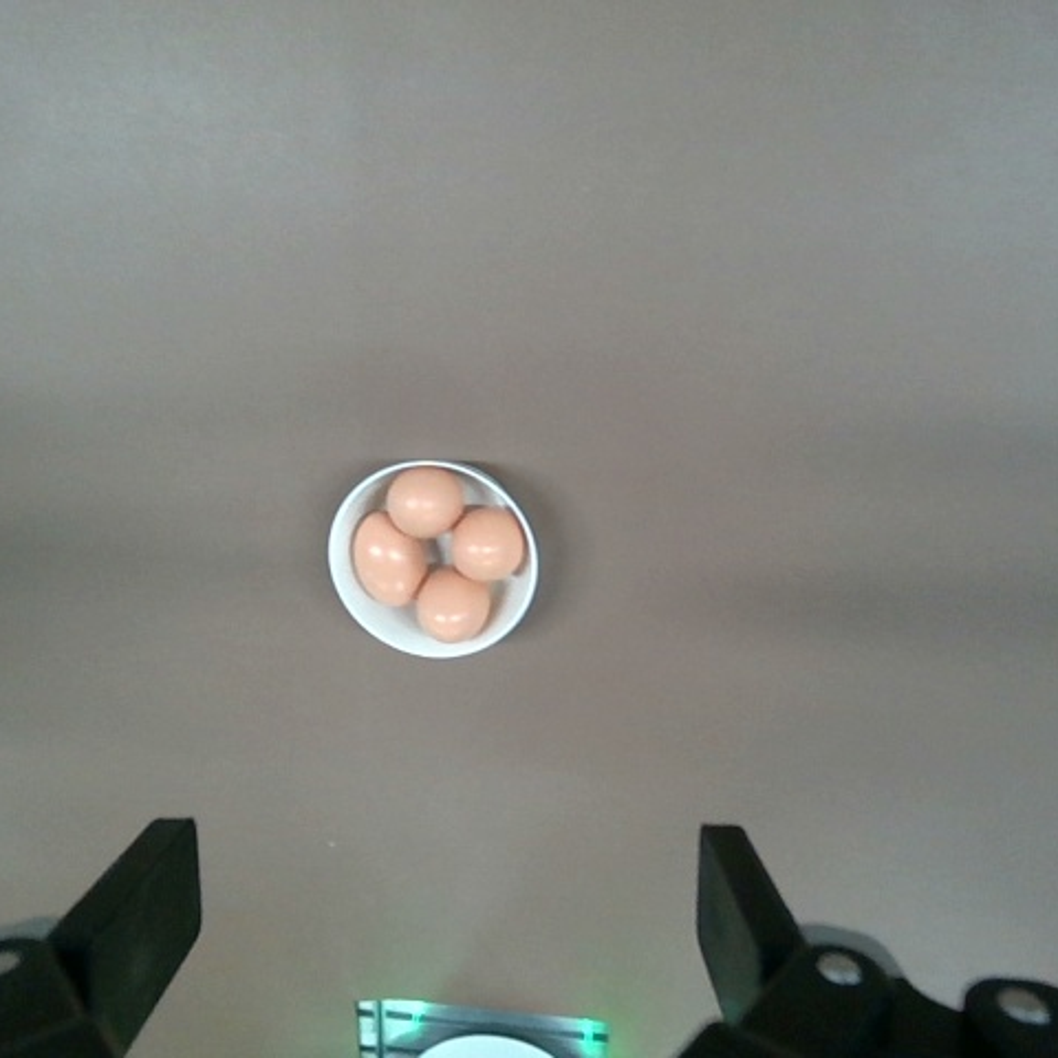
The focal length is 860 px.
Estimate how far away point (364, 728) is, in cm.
57.8
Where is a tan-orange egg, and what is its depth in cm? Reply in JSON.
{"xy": [455, 605], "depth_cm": 48.4}
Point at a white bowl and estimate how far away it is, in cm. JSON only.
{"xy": [391, 627], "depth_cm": 51.0}
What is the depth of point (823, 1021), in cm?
9.5
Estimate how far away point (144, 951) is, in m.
0.126
